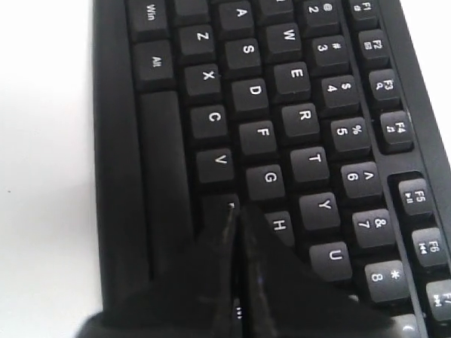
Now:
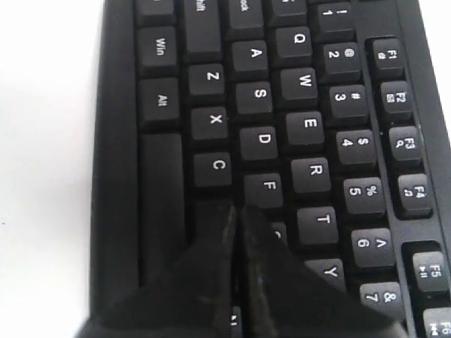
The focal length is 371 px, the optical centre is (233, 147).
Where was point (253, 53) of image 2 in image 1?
[239, 13]
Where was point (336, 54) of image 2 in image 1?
[316, 10]
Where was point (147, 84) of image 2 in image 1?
[141, 48]
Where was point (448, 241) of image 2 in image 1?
[430, 170]
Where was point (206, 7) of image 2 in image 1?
out of view
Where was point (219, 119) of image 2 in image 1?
[212, 75]
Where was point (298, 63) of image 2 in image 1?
[281, 20]
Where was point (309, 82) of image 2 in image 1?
[293, 36]
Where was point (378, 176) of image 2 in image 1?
[363, 117]
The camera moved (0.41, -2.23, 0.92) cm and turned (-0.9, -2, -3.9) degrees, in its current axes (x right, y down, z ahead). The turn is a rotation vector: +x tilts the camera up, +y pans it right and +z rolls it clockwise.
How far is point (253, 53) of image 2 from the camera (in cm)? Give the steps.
Match in image 1: (239, 13)
Lens distortion: small
With the camera's turn undone = (239, 13) rotated by (0.9, 2, 3.9) degrees = (261, 7)
Disparity in y = 7 - 53 = -46 px
Pixels from centre = 7 - 147 = -140 px
Depth = (focal length × move down - pixels from centre × move ahead) / disparity = (371 × (-2.23) - (-140) × 0.92) / (-46) = (-827.33 - (-128.8)) / (-46) = -698.53 / (-46) = 15.2 cm
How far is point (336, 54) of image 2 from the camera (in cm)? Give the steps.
Match in image 1: (316, 10)
Lens distortion: small
With the camera's turn undone = (316, 10) rotated by (0.9, 2, 3.9) degrees = (340, 9)
Disparity in y = 9 - 54 = -45 px
Pixels from centre = 9 - 147 = -138 px
Depth = (focal length × move down - pixels from centre × move ahead) / disparity = (371 × (-2.23) - (-138) × 0.92) / (-45) = (-827.33 - (-126.96)) / (-45) = -700.37 / (-45) = 15.6 cm
